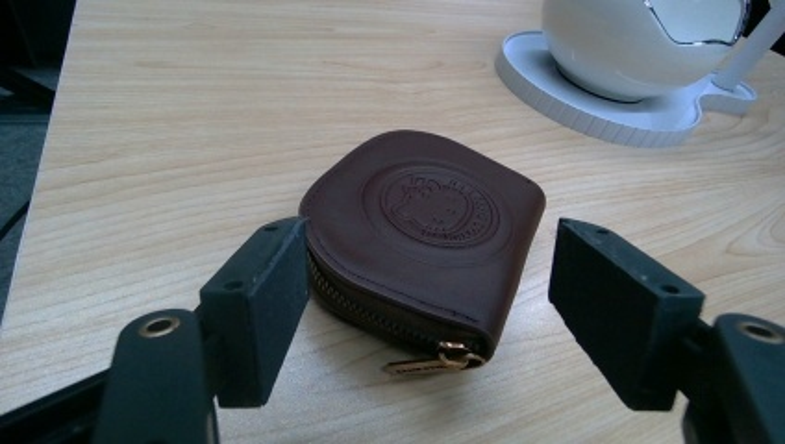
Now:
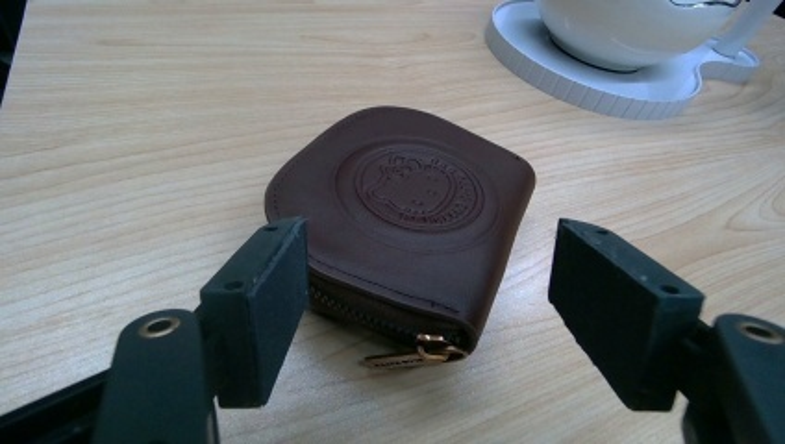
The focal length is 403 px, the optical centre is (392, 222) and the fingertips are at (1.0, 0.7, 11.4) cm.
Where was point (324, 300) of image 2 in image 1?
[352, 308]
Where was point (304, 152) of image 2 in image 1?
[333, 171]
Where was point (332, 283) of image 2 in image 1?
[361, 292]
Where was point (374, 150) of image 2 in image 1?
[397, 171]
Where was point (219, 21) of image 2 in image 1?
[246, 46]
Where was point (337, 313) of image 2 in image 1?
[364, 321]
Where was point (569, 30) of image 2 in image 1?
[575, 61]
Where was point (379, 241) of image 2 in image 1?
[404, 254]
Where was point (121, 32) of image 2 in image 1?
[156, 54]
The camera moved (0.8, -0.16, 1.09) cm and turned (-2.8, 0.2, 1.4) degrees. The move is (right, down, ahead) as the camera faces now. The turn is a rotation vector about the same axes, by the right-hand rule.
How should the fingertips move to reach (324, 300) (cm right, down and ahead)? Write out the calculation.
In image 1: (352, 308)
Lens distortion: small
Without the rotation = (352, 308) rotated by (2.8, -0.2, -1.4) degrees = (353, 289)
Disparity in x = 353 - 324 = 29 px
Pixels from centre = 353 - 392 = -39 px
Depth = (focal length * move right - pixels from centre * move ahead) / disparity = (403 * 0.8 - (-39) * 1.09) / 29 = (322.4 - (-42.51)) / 29 = 364.91 / 29 = 12.6 cm
Right of the camera = (x - centre x) * depth / focal length = (324 - 392) * 12.6 / 403 = -2.1 cm
Down from the camera = (y - centre y) * depth / focal length = (300 - 222) * 12.6 / 403 = 2.4 cm
From the fingertips = (right, down, depth) - fingertips = (-2.1, 2.4, 12.6) - (1.0, 0.7, 11.4) = (-3.1, 1.7, 1.2) cm
Between the fingers? no
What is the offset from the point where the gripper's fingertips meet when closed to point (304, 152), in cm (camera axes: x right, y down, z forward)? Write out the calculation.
In image 1: (333, 171)
Lens distortion: small
Without the rotation = (333, 171) rotated by (2.8, -0.2, -1.4) degrees = (330, 152)
Disparity in x = 330 - 304 = 26 px
Pixels from centre = 330 - 392 = -62 px
Depth = (focal length * move right - pixels from centre * move ahead) / disparity = (403 * 0.8 - (-62) * 1.09) / 26 = (322.4 - (-67.58)) / 26 = 389.98 / 26 = 15.0 cm
Right of the camera = (x - centre x) * depth / focal length = (304 - 392) * 15.0 / 403 = -3.3 cm
Down from the camera = (y - centre y) * depth / focal length = (152 - 222) * 15.0 / 403 = -2.6 cm
From the fingertips = (right, down, depth) - fingertips = (-3.3, -2.6, 15.0) - (1.0, 0.7, 11.4) = (-4.3, -3.3, 3.6) cm
Between the fingers? no
